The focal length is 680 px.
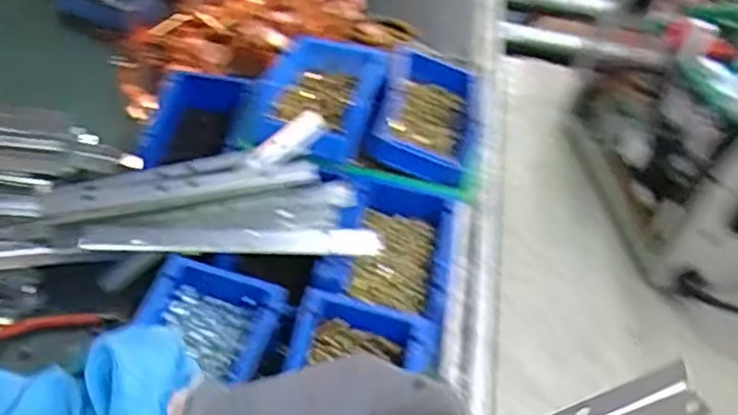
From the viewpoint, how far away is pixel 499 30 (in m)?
1.128

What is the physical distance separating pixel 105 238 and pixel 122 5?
47.6cm

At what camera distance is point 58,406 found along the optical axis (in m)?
0.319

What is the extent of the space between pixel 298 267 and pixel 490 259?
0.250 m

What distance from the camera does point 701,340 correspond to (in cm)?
70.8

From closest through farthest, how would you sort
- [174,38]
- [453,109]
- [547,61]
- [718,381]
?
1. [718,381]
2. [453,109]
3. [174,38]
4. [547,61]

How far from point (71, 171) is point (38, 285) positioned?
121 millimetres

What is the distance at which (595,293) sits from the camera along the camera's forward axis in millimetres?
736

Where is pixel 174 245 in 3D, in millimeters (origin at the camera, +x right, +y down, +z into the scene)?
(-169, 32, 580)

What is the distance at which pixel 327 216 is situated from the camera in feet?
2.008

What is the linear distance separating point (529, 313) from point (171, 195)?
0.378 metres

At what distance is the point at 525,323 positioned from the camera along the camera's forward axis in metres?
0.715

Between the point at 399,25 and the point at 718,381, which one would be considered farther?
the point at 399,25

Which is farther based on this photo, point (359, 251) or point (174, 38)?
point (174, 38)

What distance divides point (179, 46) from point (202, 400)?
656 mm

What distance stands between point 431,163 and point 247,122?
0.633 feet

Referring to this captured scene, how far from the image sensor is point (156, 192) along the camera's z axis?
622mm

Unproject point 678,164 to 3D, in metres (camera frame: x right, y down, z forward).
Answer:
(0.311, -0.046, 0.728)

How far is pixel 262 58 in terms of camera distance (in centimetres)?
82.8

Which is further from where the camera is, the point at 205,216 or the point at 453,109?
the point at 453,109

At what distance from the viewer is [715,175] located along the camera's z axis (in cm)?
65.5

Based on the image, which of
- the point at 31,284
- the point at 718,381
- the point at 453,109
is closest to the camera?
the point at 31,284

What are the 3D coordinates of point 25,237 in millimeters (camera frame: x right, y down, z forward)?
(-311, 28, 591)
